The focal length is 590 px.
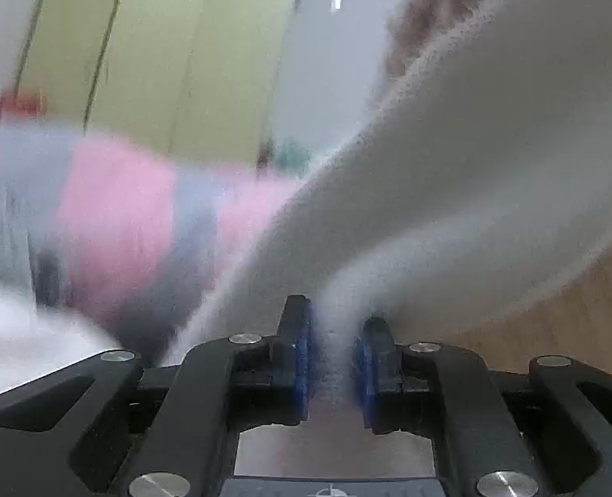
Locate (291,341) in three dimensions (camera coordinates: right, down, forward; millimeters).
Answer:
(-3, 18, 115)

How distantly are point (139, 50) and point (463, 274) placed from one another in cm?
229.5

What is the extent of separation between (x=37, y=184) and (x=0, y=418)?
0.697 meters

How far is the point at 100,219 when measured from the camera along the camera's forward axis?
0.734 meters

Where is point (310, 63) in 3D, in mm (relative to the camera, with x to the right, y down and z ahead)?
(18, -848, 2630)

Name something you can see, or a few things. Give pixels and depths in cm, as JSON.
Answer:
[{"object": "yellow-green wardrobe", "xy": [166, 24], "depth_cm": 218.3}]

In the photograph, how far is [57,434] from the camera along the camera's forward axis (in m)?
0.076

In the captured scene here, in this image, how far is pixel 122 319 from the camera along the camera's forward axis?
0.741 m

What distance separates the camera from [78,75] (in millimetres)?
2166

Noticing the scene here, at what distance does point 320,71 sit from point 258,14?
484 millimetres

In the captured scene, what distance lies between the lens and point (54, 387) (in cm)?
9.0

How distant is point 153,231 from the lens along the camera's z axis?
0.764 metres

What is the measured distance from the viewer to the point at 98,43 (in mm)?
2161

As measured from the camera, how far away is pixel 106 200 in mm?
749

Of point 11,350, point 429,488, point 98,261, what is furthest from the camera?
point 98,261

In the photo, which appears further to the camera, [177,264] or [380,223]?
[177,264]

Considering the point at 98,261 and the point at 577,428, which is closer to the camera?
the point at 577,428

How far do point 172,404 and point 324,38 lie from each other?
8.952 ft
